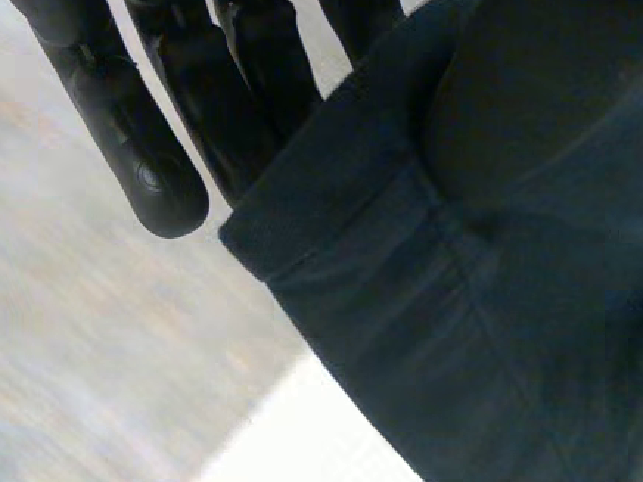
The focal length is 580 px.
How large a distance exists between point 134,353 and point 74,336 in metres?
0.062

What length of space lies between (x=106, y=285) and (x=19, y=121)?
183 millimetres

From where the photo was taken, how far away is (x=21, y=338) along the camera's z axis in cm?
57.9

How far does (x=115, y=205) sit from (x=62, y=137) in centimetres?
8.4

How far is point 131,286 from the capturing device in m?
0.596

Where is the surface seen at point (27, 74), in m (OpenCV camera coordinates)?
(-0.289, -0.164, 0.562)

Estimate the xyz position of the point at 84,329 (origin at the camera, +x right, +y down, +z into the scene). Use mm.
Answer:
(-241, 90, 590)

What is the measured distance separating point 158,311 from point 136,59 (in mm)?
259

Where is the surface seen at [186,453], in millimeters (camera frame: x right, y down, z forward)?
(-143, 225, 619)

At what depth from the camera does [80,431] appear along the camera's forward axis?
597mm

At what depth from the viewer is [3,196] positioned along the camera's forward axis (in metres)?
0.566

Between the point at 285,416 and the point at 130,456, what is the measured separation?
17.6 cm

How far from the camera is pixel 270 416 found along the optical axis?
0.604 m

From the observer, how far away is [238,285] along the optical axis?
0.616m

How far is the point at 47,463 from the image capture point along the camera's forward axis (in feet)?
1.947

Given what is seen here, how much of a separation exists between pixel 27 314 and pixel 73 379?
8.0 cm

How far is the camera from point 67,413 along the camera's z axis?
23.35 inches

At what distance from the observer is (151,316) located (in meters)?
0.601
